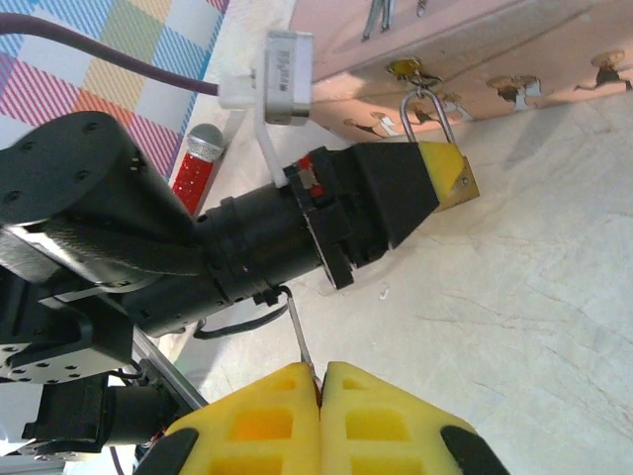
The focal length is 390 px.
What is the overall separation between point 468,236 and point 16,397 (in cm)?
39.3

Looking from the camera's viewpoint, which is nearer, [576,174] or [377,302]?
[576,174]

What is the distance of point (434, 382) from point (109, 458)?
0.532 meters

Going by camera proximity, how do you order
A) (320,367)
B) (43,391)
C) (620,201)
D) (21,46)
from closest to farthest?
(620,201), (320,367), (43,391), (21,46)

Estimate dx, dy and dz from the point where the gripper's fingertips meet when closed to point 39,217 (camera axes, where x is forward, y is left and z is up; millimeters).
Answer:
(35, 92, 42)

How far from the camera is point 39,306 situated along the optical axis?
189mm

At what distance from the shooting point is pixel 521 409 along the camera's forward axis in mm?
195

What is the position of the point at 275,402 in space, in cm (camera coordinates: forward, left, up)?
(7.2, 0.7, -3.0)

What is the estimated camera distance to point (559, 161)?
214mm

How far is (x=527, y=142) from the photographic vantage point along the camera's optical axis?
23.0 centimetres

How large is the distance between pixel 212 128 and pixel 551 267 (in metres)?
0.437

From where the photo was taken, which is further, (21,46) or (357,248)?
(21,46)

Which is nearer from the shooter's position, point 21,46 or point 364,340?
point 364,340

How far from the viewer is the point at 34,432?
1.100 ft

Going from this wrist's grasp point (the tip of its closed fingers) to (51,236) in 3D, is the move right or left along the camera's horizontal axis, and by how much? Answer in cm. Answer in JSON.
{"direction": "left", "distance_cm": 9.1}

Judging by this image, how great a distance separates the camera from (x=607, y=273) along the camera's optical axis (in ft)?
0.605

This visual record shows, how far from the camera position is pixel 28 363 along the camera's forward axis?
19.1 centimetres

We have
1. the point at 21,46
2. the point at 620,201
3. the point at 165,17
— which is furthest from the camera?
the point at 165,17

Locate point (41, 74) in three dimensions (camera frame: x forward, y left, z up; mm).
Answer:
(601, 423, 256)

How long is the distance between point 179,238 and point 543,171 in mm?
200

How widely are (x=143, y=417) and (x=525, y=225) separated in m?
0.417

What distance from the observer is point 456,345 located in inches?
9.02

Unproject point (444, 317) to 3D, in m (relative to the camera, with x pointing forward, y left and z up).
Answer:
(0.239, -0.082, -0.048)

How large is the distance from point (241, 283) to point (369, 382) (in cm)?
13.2

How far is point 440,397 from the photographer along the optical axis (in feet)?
0.746

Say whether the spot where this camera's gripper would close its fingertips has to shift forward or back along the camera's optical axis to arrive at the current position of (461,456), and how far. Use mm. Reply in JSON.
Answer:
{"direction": "back", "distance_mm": 37}

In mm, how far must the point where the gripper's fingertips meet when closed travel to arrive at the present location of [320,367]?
220
